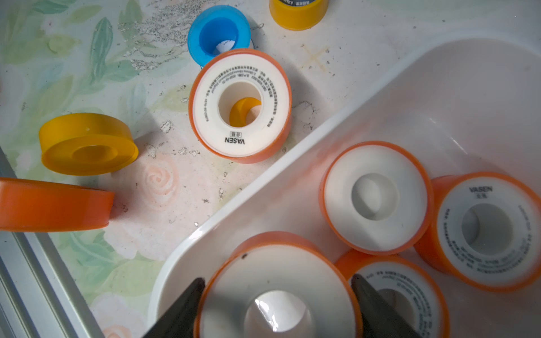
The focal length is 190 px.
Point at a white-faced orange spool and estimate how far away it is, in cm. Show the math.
Position in the image: (241, 74)
Edge pixels: (238, 162), (241, 49)
Span in pixels = √((241 − 238)² + (162 − 49)²) = 113 px
Real span ≈ 7.5 cm
Depth = focal length × real span ÷ span in pixels = 190 × 7.5 ÷ 113 = 12.6 cm
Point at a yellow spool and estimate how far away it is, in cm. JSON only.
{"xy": [87, 143], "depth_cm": 13.9}
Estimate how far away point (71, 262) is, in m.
0.174
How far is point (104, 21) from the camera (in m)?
0.202
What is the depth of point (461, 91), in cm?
12.7
